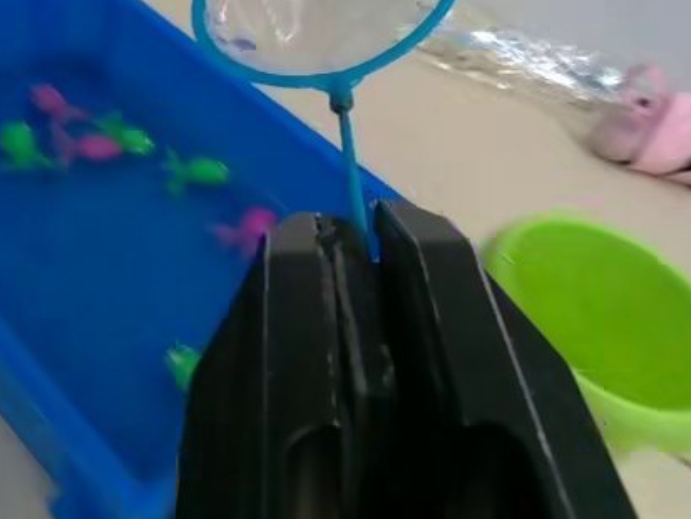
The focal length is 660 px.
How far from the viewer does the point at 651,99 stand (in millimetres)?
609

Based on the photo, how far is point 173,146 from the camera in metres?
0.402

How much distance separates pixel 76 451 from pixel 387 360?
17.6 centimetres

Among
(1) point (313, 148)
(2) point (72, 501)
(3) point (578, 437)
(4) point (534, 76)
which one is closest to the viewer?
(3) point (578, 437)

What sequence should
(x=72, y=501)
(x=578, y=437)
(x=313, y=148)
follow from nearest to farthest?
(x=578, y=437) < (x=72, y=501) < (x=313, y=148)

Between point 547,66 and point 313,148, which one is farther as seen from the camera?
point 547,66

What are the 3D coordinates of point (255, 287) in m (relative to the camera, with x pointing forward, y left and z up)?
(0.070, 0.010, -0.003)

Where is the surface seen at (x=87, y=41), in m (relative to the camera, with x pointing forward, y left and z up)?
(0.410, 0.169, 0.144)

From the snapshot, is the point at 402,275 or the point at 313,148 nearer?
the point at 402,275

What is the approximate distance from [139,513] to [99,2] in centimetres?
32.2

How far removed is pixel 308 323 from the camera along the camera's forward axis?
0.215 feet

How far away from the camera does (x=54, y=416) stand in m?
0.214

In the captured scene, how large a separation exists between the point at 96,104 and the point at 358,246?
1.251 feet

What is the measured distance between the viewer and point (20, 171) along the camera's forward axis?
0.367 m

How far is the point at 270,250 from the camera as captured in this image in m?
0.075

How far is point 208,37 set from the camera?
18.2cm

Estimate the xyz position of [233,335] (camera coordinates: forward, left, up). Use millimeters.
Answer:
(66, 11, -8)

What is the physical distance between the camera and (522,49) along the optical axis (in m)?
0.697

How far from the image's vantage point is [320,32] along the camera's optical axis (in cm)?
17.6

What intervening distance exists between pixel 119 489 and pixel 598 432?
0.179 m

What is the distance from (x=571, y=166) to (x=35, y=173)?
1.482 ft

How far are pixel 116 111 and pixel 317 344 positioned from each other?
1.291 feet

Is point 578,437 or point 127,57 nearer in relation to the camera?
point 578,437
